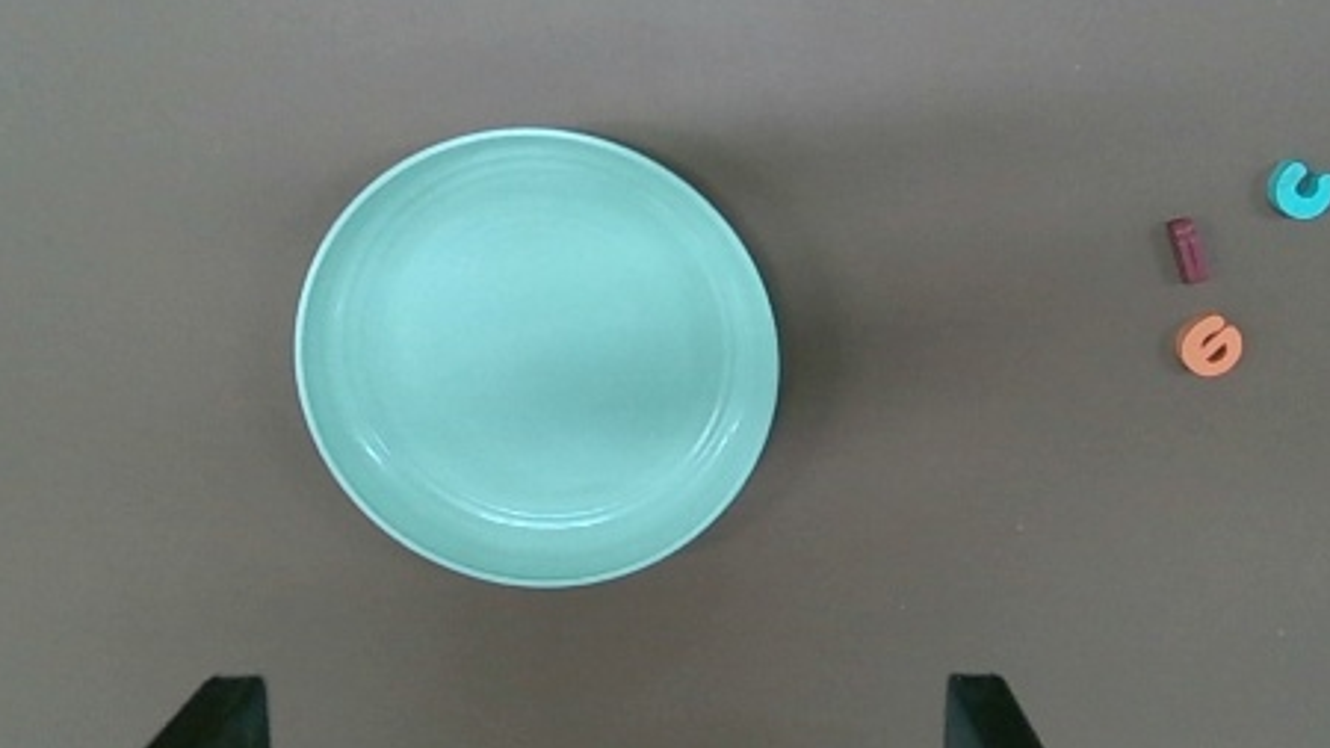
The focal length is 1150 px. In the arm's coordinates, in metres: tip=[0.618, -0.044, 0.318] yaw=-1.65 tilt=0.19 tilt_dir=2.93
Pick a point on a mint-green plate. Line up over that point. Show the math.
Mint-green plate: at (539, 341)
Spot straight below the gripper: (675, 212)
Gap right in the picture ~ -0.059 m
Gap up in the picture ~ -0.056 m
Picture right, in the arm's axes = (cos(yaw), sin(yaw)) = (cos(-1.65), sin(-1.65)) = (-0.079, -0.997)
Picture up, in the arm's axes = (-sin(yaw), cos(yaw)) = (0.997, -0.079)
Move = gap right * picture right + gap up * picture up = -0.059 * (-0.079, -0.997) + (-0.056) * (0.997, -0.079) = (-0.051, 0.063) m
Target = tip + move = (0.618, -0.044) + (-0.051, 0.063) = (0.567, 0.019) m
Distance to move = sqrt((-0.051)**2 + 0.063**2) = 0.081 m
Lined up to begin with (within 0.02 m)? 0.081 >= 0.02, so no
